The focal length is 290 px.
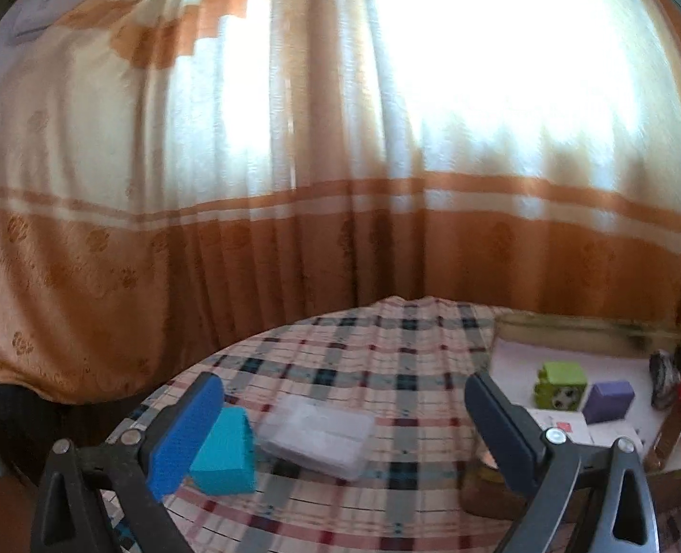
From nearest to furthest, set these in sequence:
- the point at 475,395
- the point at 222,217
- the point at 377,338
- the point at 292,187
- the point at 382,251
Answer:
the point at 475,395, the point at 377,338, the point at 382,251, the point at 292,187, the point at 222,217

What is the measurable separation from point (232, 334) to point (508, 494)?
1.03 metres

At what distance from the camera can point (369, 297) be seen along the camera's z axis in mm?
623

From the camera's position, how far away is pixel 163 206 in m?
0.98

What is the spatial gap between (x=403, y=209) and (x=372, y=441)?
0.41 metres

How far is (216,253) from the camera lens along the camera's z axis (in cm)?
91.4

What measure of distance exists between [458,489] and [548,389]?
0.353 ft

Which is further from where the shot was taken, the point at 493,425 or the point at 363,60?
the point at 363,60

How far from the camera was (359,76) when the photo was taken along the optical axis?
1.589 ft

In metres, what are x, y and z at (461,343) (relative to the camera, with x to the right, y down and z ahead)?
(0.139, 0.075, 0.309)

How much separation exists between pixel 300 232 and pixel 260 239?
0.499 feet

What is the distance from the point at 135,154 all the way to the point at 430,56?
1.04m

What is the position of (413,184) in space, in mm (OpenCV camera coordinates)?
(129, -166, 493)

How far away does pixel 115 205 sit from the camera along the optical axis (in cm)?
78.1

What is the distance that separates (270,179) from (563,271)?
0.66 metres

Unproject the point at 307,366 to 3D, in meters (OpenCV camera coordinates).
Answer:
(-0.035, 0.094, 0.293)

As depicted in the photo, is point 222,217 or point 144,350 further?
point 144,350

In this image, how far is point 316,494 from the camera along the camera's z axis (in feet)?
0.50

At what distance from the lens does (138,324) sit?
0.88 meters

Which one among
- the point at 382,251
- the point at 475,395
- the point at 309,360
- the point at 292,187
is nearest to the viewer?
the point at 475,395

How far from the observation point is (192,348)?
1125 millimetres

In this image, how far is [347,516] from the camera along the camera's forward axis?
135mm

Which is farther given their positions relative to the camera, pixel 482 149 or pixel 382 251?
pixel 382 251
